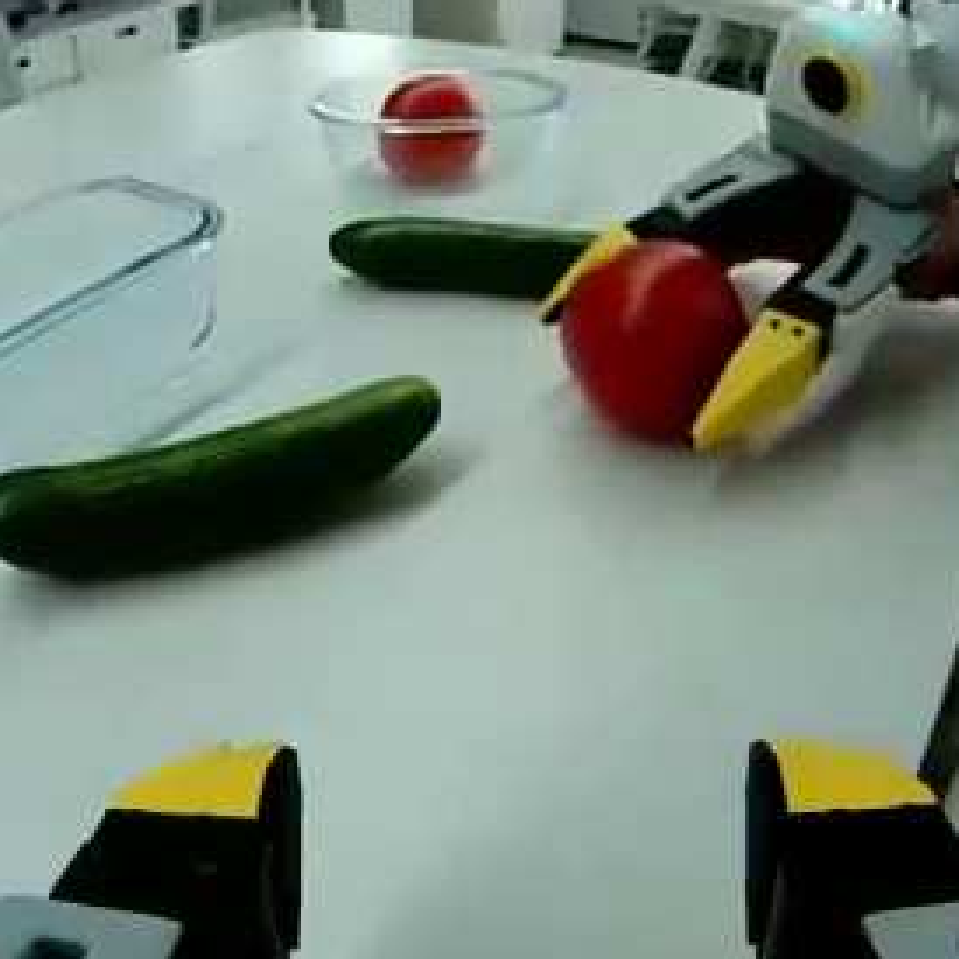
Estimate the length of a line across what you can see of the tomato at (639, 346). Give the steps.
Physical size ≈ 6.6 cm
Edge pixels: (602, 416), (693, 250)
Size in the image = √((693 − 602)² + (416 − 250)²) = 189 px
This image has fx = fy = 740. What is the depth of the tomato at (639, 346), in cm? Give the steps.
Distance = focal length × physical size / size in the image = 740 × 6.6 / 189 = 25.8 cm
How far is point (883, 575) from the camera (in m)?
0.213
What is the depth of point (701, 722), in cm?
17.5
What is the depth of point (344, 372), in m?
0.302
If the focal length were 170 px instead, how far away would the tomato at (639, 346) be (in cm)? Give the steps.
Distance = focal length × physical size / size in the image = 170 × 6.6 / 189 = 5.9 cm
